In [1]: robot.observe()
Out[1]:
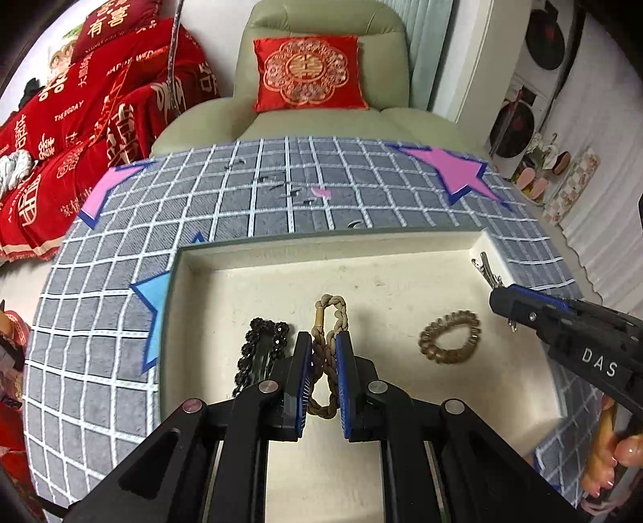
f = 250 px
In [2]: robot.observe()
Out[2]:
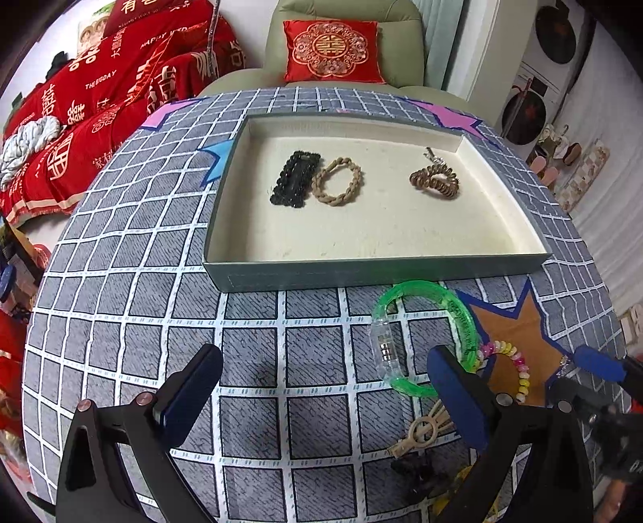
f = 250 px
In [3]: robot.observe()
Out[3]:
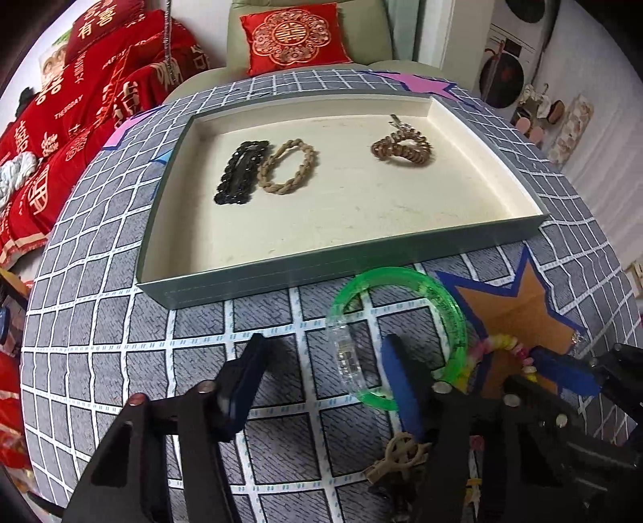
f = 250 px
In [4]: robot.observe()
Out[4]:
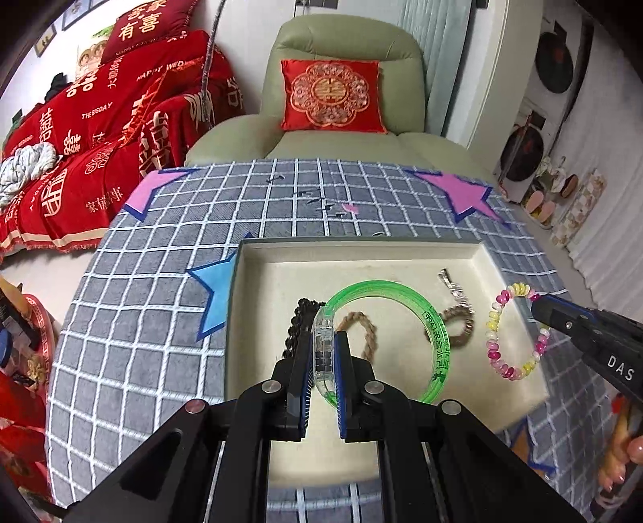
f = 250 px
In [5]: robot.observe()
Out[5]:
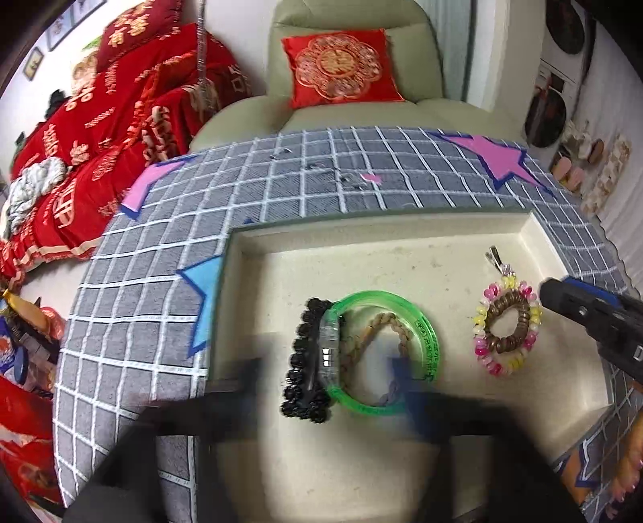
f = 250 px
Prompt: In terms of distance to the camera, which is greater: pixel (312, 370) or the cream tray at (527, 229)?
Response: the cream tray at (527, 229)

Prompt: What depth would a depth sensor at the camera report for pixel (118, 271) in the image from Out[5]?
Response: about 20.8cm

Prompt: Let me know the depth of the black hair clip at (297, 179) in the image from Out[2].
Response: about 20.5cm

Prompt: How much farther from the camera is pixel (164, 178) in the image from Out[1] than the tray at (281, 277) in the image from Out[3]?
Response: 15.1cm

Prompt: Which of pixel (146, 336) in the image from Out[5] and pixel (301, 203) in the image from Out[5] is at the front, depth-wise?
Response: pixel (146, 336) in the image from Out[5]

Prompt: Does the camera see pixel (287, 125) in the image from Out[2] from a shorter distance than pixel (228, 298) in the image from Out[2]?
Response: no

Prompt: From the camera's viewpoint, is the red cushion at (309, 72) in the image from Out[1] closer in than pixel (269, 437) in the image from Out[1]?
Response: no

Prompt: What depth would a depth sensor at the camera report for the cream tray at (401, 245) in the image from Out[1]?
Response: about 21.4cm

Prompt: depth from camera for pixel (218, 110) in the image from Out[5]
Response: about 78.9cm

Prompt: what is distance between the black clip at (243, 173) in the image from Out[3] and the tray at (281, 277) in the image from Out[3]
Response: about 10.4cm

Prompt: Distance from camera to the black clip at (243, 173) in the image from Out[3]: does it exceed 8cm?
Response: yes

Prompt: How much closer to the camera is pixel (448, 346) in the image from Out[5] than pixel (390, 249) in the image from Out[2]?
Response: 3.3cm

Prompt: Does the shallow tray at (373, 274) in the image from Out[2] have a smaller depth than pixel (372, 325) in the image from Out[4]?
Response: yes

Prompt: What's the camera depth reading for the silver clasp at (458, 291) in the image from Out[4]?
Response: about 25.4cm

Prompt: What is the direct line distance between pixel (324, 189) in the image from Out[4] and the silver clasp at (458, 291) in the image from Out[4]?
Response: about 23.5cm

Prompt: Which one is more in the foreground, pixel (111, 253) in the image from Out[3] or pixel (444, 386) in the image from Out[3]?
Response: pixel (444, 386) in the image from Out[3]

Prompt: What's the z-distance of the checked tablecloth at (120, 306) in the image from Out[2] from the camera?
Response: about 14.0cm

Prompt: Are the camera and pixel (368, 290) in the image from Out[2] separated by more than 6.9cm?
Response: yes

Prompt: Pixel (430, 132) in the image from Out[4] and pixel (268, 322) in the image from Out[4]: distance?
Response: about 127.3cm

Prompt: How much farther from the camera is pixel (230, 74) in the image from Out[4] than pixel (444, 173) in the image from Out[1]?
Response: 64.4cm

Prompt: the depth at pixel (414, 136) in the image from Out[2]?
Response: about 27.2cm

